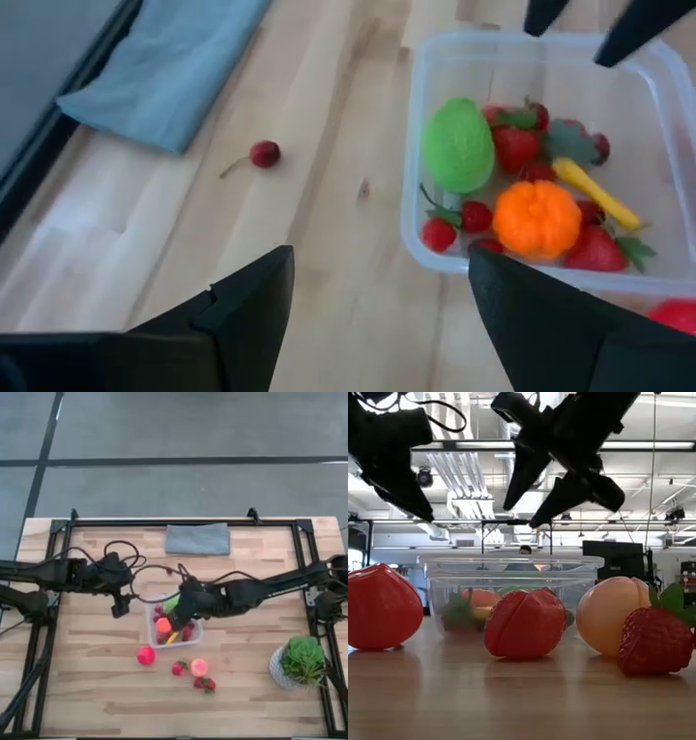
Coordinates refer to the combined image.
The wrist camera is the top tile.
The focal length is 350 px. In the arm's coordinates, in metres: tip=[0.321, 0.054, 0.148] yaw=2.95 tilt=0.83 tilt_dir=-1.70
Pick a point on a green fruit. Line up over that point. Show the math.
Green fruit: pixel (457, 144)
Spot straight below the gripper: (382, 327)
Offset right in the image ≈ 0.054 m
Offset up in the image ≈ 0.107 m
Image right, in the arm's axes = (cos(yaw), sin(yaw)) = (cos(2.95), sin(2.95)) = (-0.982, 0.190)
Image up, in the arm's axes = (-sin(yaw), cos(yaw)) = (-0.190, -0.982)
Move = offset right * image right + offset up * image up = 0.054 * (-0.982, 0.190) + 0.107 * (-0.190, -0.982) = (-0.073, -0.095) m
Target = tip + move = (0.321, 0.054) + (-0.073, -0.095) = (0.248, -0.041) m
Length of the move = sqrt((-0.073)^2 + (-0.095)^2) = 0.120 m
Lined up before the move (within 0.02 m)? 0.120 >= 0.02, so no
